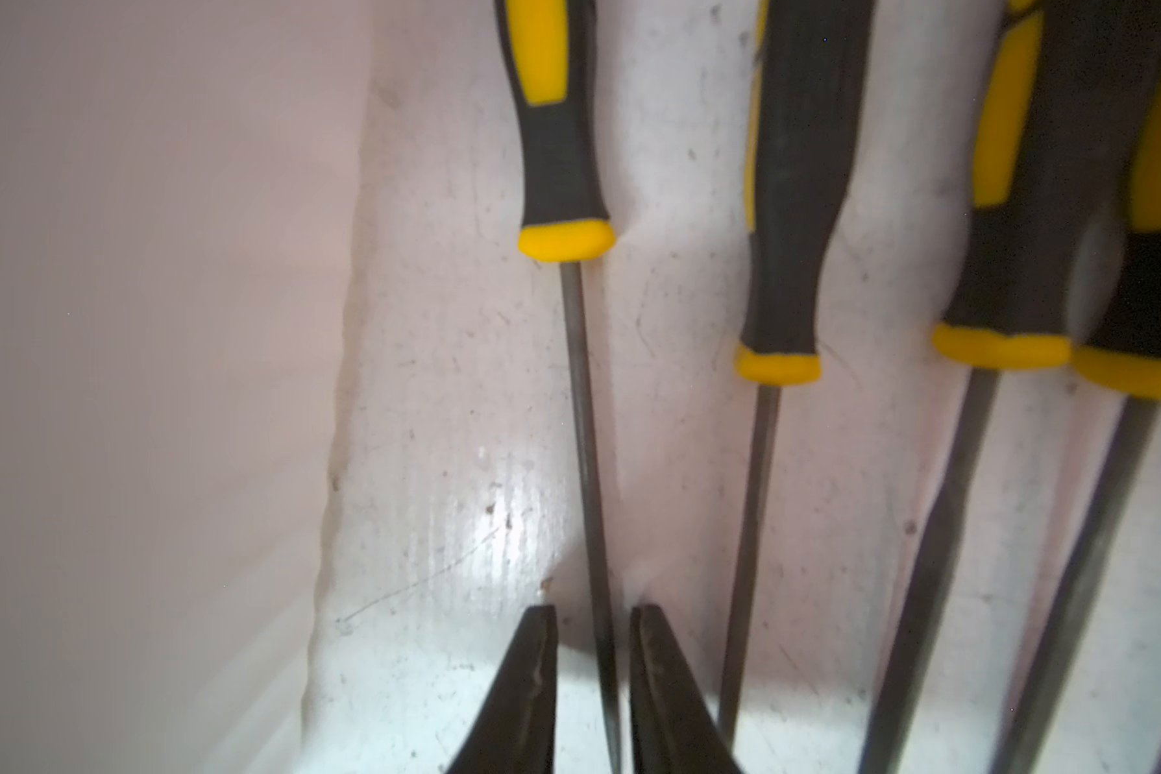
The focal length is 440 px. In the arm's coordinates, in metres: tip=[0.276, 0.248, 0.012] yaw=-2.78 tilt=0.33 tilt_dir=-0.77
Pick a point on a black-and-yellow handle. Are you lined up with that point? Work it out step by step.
Black-and-yellow handle: at (811, 29)
Spot straight below the gripper: (608, 628)
Offset right in the image ≈ 0.030 m
Offset up in the image ≈ 0.101 m
Image right, in the arm's axes = (cos(yaw), sin(yaw)) = (cos(-2.78), sin(-2.78)) = (-0.935, -0.354)
Image up, in the arm's axes = (-sin(yaw), cos(yaw)) = (0.354, -0.935)
Move = offset right * image right + offset up * image up = 0.030 * (-0.935, -0.354) + 0.101 * (0.354, -0.935) = (0.008, -0.105) m
Target = tip + move = (0.276, 0.248) + (0.008, -0.105) = (0.284, 0.143) m
Distance to move = sqrt(0.008^2 + (-0.105)^2) = 0.105 m
Lined up (within 0.02 m)? 0.105 >= 0.02, so no
